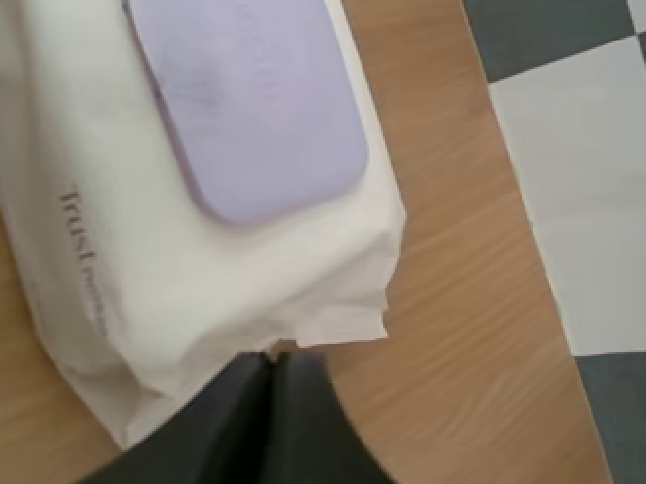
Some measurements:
For this image, determine the depth of the point at 344,232.
[A] 112mm
[B] 236mm
Answer: B
How far back from the lens is the point at 16,465?
[A] 489mm
[B] 244mm
Answer: B
How far is the point at 463,228 away from the point at 599,378?
[A] 118mm
[B] 178mm
Answer: A
Is the separation between the point at 463,228 and the camera under 700mm?
[A] Yes
[B] No
Answer: A
Tell which is farther away: the point at 293,80 or the point at 490,176.
[A] the point at 293,80
[B] the point at 490,176
Answer: B
What's the additional depth of the point at 599,378 compared with the point at 324,137?
[A] 87mm
[B] 186mm
Answer: B
